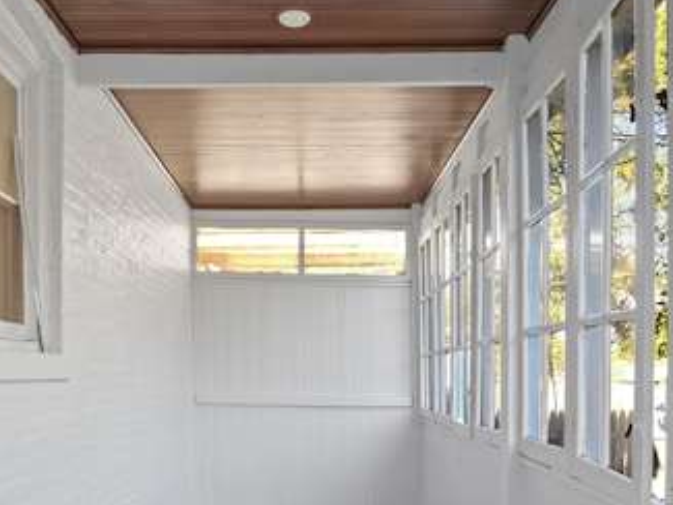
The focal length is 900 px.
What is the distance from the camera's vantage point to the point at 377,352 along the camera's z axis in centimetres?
797

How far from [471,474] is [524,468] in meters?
1.36

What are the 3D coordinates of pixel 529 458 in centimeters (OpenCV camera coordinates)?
(85, 91, 398)

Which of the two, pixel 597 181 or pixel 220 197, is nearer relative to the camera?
pixel 597 181

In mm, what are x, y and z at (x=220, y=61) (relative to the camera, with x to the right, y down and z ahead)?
(-539, -881, 4201)

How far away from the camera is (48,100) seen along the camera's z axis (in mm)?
3899

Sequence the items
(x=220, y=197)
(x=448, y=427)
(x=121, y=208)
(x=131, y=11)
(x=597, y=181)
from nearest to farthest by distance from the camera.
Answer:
1. (x=597, y=181)
2. (x=131, y=11)
3. (x=121, y=208)
4. (x=448, y=427)
5. (x=220, y=197)

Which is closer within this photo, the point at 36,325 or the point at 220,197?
the point at 36,325

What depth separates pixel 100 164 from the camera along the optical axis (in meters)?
4.56

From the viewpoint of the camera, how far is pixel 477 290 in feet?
17.6

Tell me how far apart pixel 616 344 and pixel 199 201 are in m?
5.38

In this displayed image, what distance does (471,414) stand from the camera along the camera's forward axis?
17.8ft

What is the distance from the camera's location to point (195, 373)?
7.92 metres

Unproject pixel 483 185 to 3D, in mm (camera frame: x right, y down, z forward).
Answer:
(851, -386, 5344)

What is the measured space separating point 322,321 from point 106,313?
351 centimetres

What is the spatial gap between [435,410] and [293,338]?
1.55 m

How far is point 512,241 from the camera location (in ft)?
13.9

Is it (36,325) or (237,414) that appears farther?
(237,414)

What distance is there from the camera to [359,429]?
7.87 metres

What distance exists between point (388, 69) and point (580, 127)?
1119mm

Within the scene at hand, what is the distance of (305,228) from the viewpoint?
26.7 feet

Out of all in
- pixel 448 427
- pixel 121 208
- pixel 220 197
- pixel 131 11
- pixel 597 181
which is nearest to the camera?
pixel 597 181

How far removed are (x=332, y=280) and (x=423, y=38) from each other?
4.11 m
